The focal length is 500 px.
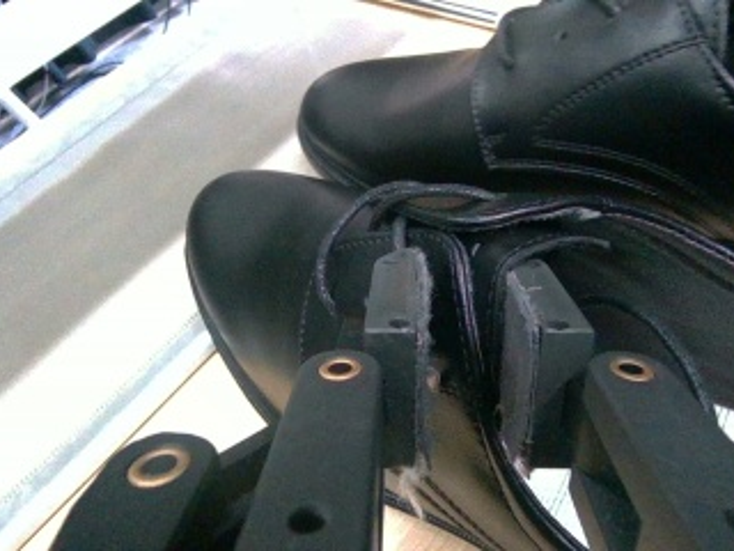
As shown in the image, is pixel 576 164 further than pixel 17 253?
No

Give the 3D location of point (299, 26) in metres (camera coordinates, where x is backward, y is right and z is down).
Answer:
(-0.390, -0.052, -0.193)

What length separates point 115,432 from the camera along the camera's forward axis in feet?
0.778

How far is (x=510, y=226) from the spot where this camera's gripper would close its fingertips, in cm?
2.4

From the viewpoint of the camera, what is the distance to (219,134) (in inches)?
13.46

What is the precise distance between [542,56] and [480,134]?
0.031 metres

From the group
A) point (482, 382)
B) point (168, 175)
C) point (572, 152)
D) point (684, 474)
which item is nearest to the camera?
point (684, 474)

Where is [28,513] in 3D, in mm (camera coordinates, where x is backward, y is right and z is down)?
(-229, -146, 103)

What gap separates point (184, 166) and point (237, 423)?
186 millimetres

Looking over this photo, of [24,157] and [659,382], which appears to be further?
[24,157]

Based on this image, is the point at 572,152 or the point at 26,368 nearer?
the point at 572,152

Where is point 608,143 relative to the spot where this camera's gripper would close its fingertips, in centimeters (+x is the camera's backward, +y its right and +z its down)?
(-3.0, 5.2, -4.7)

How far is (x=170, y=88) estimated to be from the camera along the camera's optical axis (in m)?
0.395

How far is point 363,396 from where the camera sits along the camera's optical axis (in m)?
0.068

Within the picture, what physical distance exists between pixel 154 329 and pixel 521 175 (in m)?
0.199

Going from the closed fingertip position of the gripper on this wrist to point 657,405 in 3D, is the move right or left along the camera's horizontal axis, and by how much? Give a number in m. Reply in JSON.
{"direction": "right", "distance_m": 0.019}

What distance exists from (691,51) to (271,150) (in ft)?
0.800

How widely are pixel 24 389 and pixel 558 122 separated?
28.4 cm

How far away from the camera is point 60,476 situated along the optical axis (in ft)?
0.767

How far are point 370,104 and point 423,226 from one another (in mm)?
115

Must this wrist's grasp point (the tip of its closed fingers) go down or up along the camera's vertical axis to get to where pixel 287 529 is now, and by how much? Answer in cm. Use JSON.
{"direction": "down", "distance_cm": 1.7}

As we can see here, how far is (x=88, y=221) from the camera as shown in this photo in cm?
33.2

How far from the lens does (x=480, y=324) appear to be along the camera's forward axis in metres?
0.099

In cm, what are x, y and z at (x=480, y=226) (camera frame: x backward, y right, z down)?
(-11.3, 2.6, -1.1)

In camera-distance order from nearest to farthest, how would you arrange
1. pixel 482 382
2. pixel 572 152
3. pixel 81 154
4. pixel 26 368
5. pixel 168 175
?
pixel 482 382
pixel 572 152
pixel 26 368
pixel 168 175
pixel 81 154

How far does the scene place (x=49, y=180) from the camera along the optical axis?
372 mm

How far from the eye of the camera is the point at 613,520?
6.4cm
